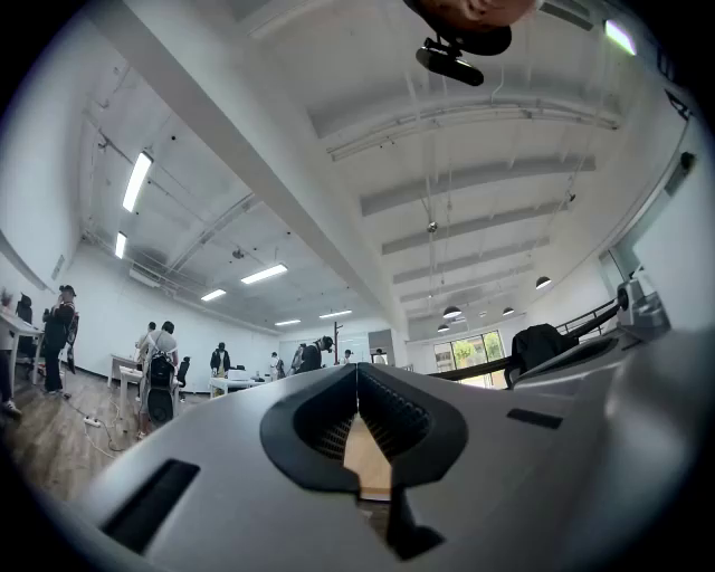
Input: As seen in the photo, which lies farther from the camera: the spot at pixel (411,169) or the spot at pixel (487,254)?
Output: spot at pixel (487,254)
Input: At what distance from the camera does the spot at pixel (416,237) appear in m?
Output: 4.04
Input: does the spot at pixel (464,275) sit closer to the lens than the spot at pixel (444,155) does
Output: No.
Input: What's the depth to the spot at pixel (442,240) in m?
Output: 4.04
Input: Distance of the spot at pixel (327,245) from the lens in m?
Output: 1.58
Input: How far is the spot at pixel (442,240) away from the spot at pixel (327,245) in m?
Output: 3.59
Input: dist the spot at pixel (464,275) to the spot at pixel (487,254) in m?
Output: 1.20
